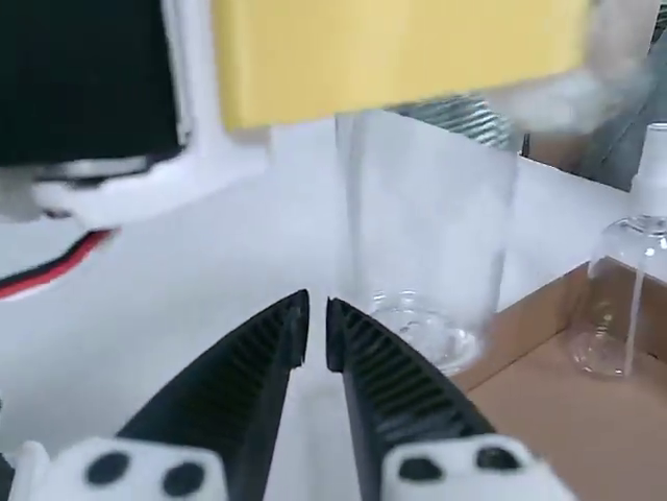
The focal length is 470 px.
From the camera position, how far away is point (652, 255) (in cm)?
25.4

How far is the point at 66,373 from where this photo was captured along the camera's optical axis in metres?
0.34

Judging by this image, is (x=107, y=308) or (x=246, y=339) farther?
(x=107, y=308)

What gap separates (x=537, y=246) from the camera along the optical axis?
46.3 centimetres

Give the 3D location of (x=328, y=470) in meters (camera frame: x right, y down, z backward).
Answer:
(-0.008, 0.123, -0.265)

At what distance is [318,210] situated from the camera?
0.55 m

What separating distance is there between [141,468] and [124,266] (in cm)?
43.3

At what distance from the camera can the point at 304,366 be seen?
1.097 feet

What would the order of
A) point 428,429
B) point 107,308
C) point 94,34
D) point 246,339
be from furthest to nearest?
point 107,308 > point 246,339 > point 428,429 > point 94,34

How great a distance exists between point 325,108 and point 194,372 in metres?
0.07

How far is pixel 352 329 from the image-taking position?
0.12 metres

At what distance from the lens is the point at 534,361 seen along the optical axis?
1.062 feet

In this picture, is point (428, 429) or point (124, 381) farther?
point (124, 381)

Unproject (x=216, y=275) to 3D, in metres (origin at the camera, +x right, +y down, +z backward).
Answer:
(-0.120, 0.023, -0.442)

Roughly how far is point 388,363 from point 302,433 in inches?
8.01

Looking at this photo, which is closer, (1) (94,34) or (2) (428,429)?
(1) (94,34)

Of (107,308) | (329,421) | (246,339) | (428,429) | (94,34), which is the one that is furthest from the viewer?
(107,308)

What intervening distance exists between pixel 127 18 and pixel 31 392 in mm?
356

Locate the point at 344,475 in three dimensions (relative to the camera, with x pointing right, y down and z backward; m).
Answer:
(0.001, 0.125, -0.262)

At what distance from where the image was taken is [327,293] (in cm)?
40.7

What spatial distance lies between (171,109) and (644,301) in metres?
0.30

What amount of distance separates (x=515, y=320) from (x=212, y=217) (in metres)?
0.37

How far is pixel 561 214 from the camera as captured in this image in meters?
0.52
